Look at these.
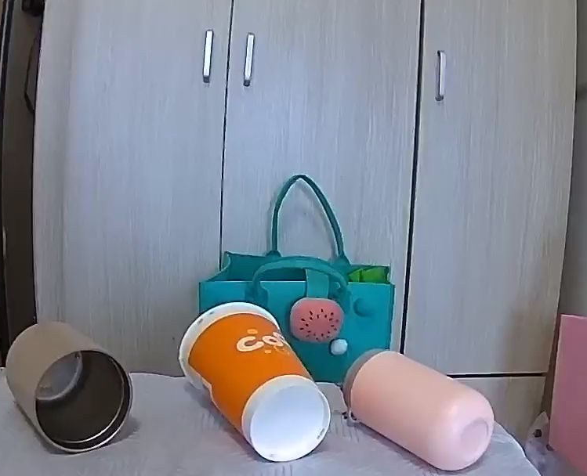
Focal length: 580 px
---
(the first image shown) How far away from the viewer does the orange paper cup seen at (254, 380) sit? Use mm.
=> 383
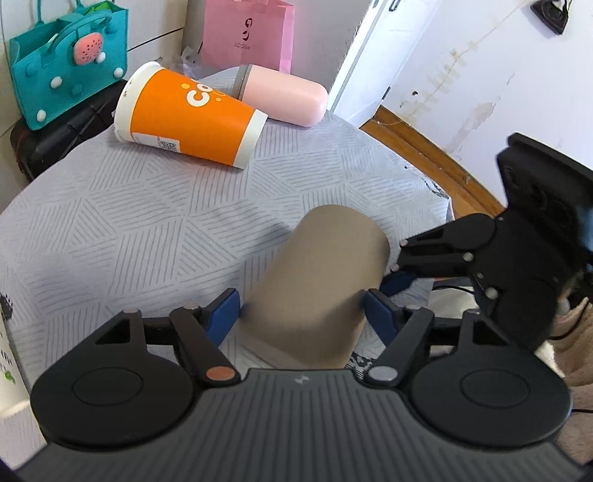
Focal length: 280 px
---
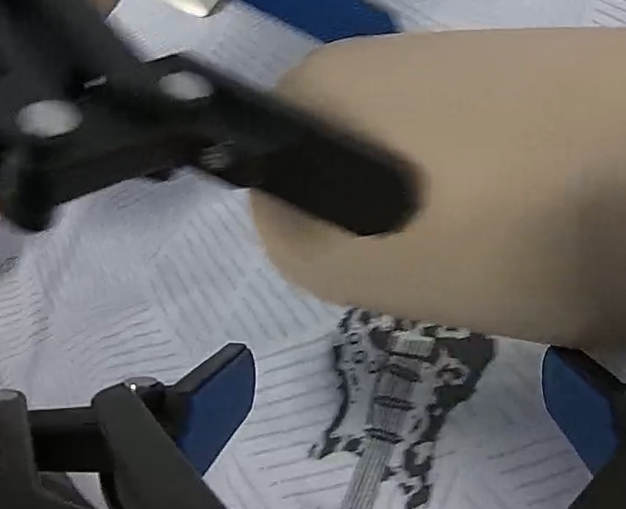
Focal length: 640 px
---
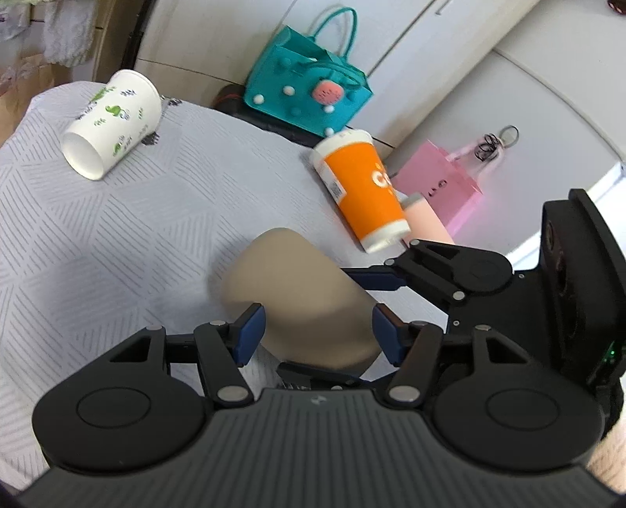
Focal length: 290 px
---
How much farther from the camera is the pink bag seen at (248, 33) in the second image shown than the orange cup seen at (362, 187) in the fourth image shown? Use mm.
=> 372
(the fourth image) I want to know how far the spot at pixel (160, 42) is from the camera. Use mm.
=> 588
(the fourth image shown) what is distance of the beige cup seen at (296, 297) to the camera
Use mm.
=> 159
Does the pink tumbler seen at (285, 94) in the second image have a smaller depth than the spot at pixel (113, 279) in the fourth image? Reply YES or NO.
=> NO
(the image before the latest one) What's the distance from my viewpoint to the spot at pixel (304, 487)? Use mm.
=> 184
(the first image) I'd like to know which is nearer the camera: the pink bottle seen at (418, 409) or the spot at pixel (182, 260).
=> pink bottle seen at (418, 409)
